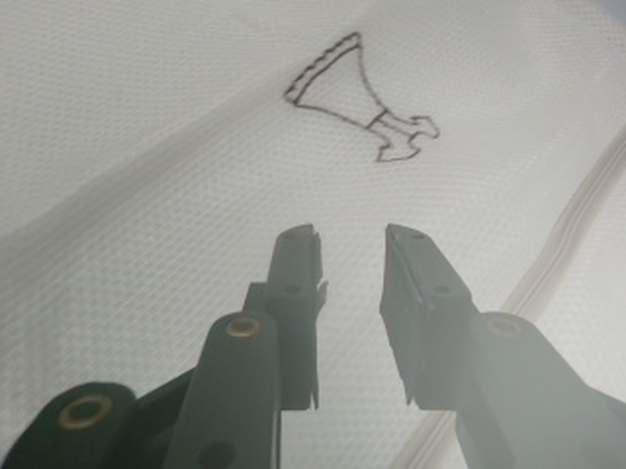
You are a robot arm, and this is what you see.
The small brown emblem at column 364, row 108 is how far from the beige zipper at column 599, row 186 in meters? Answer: 0.142
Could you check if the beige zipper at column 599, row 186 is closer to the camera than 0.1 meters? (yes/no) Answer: no
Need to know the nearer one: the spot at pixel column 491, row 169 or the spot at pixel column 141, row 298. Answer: spot at pixel column 141, row 298
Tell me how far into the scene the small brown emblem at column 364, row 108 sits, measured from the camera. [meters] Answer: 0.222
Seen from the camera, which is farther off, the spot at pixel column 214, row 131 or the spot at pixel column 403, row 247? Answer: spot at pixel column 214, row 131
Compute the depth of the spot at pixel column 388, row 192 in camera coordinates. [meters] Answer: 0.206
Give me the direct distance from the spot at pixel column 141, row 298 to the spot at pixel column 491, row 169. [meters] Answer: 0.184
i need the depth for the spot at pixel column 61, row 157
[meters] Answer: 0.174
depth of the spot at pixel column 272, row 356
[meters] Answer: 0.067
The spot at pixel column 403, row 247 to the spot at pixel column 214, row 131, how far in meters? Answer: 0.128
